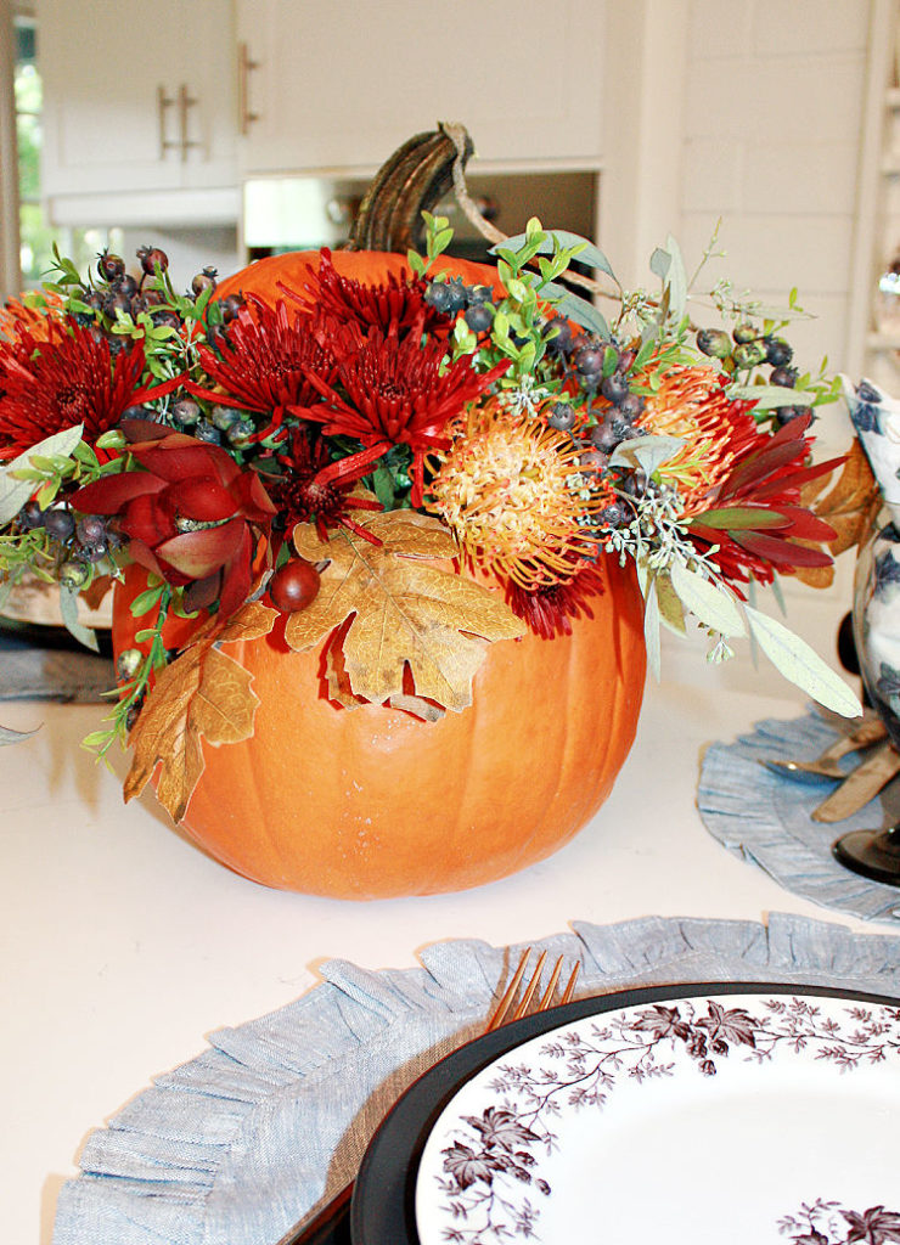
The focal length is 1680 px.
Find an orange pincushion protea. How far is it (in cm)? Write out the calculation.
Location: (516, 496)
Edge pixels: (461, 421), (573, 573)
Size in pixels = √((573 − 461)² + (573 − 421)²) = 189 px
Actual size ≈ 9.3 cm
Depth = focal length × actual size / size in pixels = 1680 × 9.3 / 189 = 82.7 cm
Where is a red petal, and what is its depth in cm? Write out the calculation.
Location: (780, 551)
Edge pixels: (730, 535), (831, 564)
Size in pixels = √((831 − 730)² + (564 − 535)²) = 105 px
Actual size ≈ 5.5 cm
Depth = focal length × actual size / size in pixels = 1680 × 5.5 / 105 = 88.0 cm
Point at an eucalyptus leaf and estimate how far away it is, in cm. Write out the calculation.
Location: (802, 665)
Edge pixels: (744, 610), (858, 716)
Size in pixels = √((858 − 744)² + (716 − 610)²) = 156 px
Actual size ≈ 7.9 cm
Depth = focal length × actual size / size in pixels = 1680 × 7.9 / 156 = 85.1 cm
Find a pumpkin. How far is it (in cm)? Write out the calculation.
Location: (401, 760)
Edge pixels: (187, 829), (640, 640)
Size in pixels = √((640 − 187)² + (829 − 640)²) = 491 px
Actual size ≈ 27.5 cm
Depth = focal length × actual size / size in pixels = 1680 × 27.5 / 491 = 94.1 cm
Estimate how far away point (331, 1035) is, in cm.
82.4
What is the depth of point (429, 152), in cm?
108.8
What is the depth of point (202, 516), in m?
0.755
